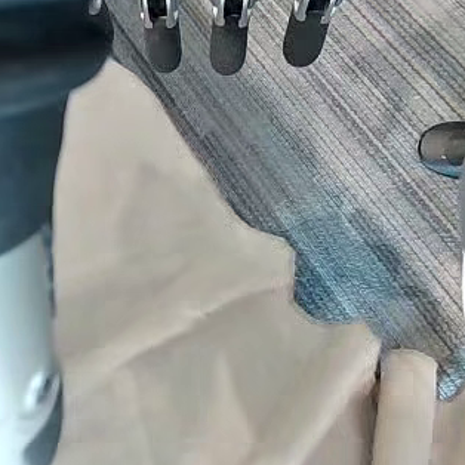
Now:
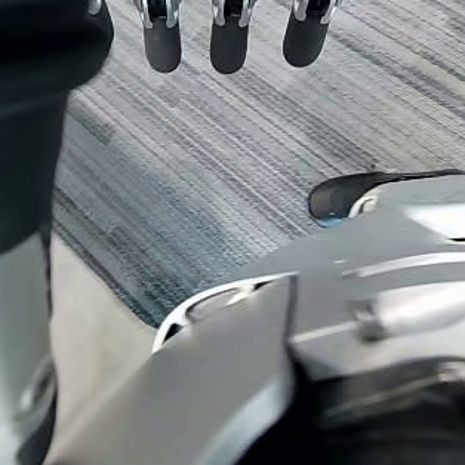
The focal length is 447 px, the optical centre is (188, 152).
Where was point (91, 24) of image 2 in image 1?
on the gripper
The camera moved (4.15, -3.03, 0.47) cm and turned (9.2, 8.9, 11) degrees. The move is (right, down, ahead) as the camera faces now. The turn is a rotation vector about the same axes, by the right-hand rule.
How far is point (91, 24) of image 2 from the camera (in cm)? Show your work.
In image 1: it moves with the camera, so can't triangulate
Depth by eye ≈ 6.2 cm
